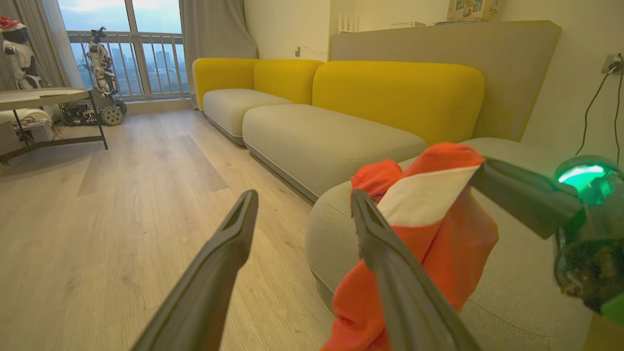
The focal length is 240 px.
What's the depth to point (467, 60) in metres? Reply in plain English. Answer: Point (467, 60) sits 1.20 m from the camera.
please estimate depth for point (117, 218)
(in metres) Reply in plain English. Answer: From where the picture was taken, point (117, 218) is about 1.07 m away.
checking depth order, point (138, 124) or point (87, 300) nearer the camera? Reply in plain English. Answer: Of point (138, 124) and point (87, 300), the shallower in depth is point (87, 300).
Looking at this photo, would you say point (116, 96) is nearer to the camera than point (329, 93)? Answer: No
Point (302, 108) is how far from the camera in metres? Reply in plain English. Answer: The picture puts point (302, 108) at a depth of 1.60 m.
